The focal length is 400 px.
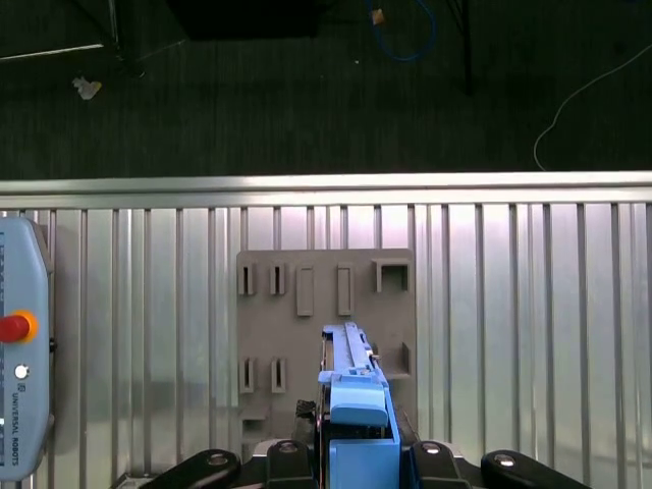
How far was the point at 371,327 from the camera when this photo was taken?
1.532 ft

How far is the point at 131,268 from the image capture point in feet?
1.592

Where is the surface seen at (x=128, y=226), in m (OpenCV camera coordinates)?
(-0.239, -0.028, 0.486)

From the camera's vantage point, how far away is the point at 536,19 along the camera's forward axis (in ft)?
4.247

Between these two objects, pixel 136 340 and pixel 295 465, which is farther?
pixel 136 340

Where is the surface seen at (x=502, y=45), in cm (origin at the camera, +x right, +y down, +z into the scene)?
(57.2, -66.3, 129.4)

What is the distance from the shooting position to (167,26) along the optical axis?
132.1 cm

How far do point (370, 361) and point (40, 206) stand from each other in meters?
0.493

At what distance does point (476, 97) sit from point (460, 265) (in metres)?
1.016

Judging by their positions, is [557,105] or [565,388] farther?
[557,105]

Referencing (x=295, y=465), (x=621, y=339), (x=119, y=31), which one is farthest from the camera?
(x=119, y=31)

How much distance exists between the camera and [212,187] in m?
0.484

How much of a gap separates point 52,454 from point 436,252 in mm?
524

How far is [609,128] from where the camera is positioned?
4.212ft

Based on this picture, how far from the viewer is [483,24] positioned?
4.253 feet

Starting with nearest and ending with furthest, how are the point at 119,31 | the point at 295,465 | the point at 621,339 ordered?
the point at 295,465, the point at 621,339, the point at 119,31

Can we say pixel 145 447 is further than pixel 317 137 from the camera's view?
No

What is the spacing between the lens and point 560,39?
1.292m

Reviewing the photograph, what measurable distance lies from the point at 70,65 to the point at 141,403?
1.323 meters

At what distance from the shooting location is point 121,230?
48.7cm

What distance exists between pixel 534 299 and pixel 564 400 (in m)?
0.124

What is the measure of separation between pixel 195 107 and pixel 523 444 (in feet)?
4.200

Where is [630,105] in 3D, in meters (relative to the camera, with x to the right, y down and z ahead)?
(0.979, -0.465, 1.284)
